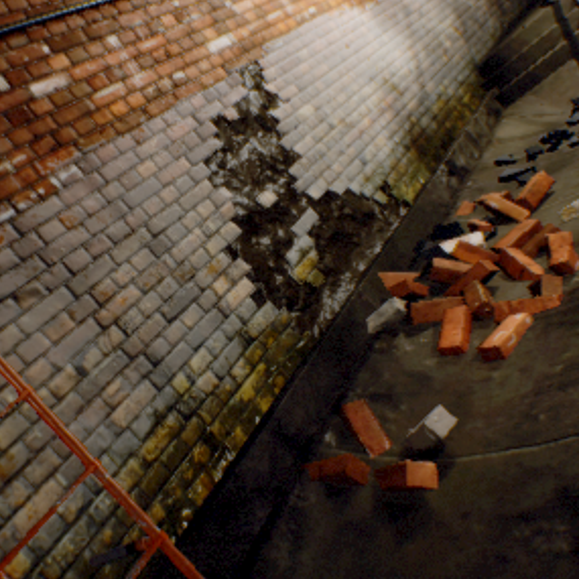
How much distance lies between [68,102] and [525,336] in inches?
101

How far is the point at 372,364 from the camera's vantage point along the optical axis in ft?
11.7

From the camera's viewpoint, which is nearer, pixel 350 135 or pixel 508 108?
pixel 350 135

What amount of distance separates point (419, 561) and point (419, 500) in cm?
30

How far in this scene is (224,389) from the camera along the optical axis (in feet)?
10.3

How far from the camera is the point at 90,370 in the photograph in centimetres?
269

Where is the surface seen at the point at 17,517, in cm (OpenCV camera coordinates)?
(-98, 81, 223)

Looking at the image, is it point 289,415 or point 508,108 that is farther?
point 508,108

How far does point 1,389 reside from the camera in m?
2.39

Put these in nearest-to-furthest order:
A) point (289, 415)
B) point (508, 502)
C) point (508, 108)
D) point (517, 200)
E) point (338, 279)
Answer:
point (508, 502), point (289, 415), point (338, 279), point (517, 200), point (508, 108)

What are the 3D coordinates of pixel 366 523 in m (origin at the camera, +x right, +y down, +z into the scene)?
(0.28, 0.91, 2.62)

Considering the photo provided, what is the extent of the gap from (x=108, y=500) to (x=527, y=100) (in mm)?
6064

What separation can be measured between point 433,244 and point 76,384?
8.68ft

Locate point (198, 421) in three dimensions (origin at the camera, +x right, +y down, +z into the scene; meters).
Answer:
(-0.43, 0.60, 2.95)

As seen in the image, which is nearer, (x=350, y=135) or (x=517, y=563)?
(x=517, y=563)

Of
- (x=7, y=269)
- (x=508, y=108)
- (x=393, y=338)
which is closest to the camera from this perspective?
(x=7, y=269)

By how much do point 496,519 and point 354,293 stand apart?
73.2 inches

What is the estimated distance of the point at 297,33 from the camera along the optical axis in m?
5.34

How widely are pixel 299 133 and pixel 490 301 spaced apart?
183 cm

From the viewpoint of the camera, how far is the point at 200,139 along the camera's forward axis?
3.89 meters

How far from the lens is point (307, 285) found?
3.91 metres

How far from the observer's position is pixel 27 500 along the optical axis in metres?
2.27

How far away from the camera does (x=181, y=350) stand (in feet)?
10.1
